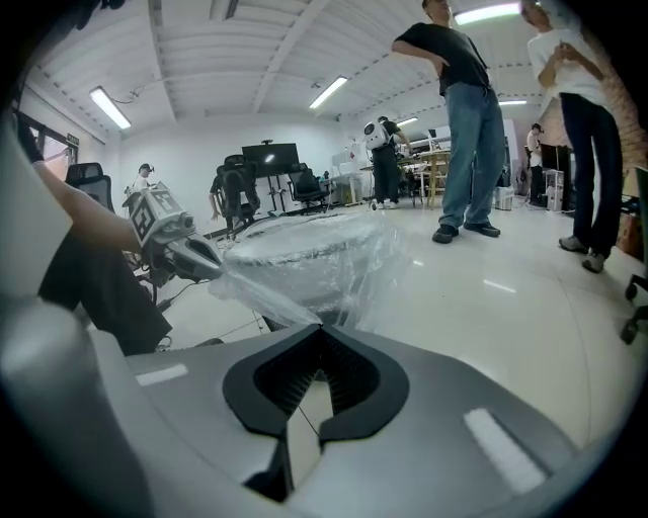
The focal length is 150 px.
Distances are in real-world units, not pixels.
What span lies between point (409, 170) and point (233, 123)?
15.628ft

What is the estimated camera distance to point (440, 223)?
0.769 metres

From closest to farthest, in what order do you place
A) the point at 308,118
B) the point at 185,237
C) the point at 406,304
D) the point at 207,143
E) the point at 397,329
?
the point at 185,237 < the point at 397,329 < the point at 406,304 < the point at 207,143 < the point at 308,118

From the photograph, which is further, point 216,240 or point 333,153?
point 333,153

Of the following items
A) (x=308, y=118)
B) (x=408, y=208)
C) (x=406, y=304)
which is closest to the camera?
(x=406, y=304)

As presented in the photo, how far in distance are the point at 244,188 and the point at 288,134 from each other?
8.771 feet

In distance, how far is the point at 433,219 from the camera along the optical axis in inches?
49.46

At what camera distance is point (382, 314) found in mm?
389

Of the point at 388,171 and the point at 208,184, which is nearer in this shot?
the point at 388,171

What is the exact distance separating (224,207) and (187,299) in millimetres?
1785

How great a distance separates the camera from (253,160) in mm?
2767

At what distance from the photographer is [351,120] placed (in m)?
4.054

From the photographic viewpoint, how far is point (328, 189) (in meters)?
3.777

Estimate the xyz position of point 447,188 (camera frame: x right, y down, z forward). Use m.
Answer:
(0.717, -0.380, 0.705)

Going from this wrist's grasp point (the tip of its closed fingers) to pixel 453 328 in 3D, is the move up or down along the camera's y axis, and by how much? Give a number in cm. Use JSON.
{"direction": "down", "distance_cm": 12.6}

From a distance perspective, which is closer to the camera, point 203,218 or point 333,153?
point 203,218

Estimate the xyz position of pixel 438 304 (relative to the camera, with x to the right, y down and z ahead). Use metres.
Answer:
(0.330, 0.143, 0.365)

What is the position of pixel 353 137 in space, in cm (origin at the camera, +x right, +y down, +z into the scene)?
(99.6, -382.5, 423.4)

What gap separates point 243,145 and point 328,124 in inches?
103.64

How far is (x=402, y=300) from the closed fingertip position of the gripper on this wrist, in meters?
0.399

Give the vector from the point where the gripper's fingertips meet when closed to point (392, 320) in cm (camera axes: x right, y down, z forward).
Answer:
(18.6, 11.9, 25.4)

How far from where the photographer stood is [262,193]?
127.63 inches

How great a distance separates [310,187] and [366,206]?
130.1 centimetres

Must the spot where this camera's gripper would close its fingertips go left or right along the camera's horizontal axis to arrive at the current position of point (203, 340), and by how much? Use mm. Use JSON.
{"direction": "left", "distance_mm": 365}

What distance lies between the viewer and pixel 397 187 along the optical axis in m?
2.088

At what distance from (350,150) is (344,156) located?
1.200 ft

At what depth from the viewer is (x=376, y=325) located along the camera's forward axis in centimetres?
35.8
